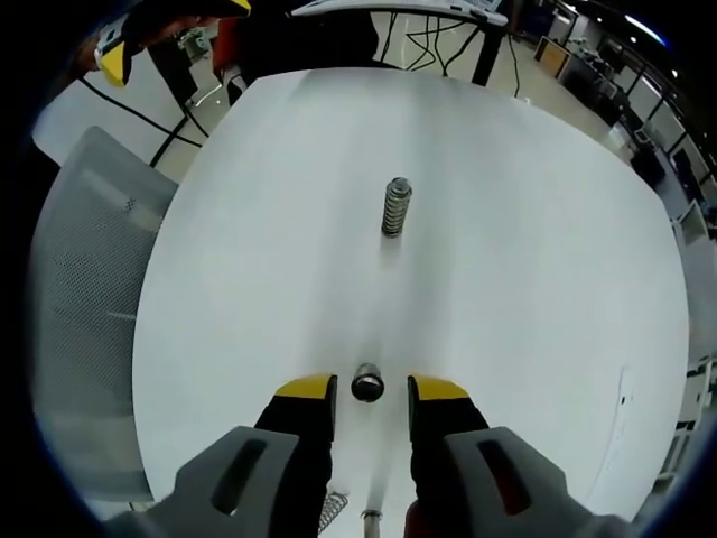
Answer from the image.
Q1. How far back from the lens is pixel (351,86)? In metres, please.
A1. around 0.259 metres

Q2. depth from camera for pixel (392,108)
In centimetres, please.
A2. around 24.1 centimetres

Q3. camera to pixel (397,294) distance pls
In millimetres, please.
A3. around 172 millimetres

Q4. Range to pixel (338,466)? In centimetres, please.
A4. around 13.2 centimetres

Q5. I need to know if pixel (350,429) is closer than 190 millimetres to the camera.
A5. yes

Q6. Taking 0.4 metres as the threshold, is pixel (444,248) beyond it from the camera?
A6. no

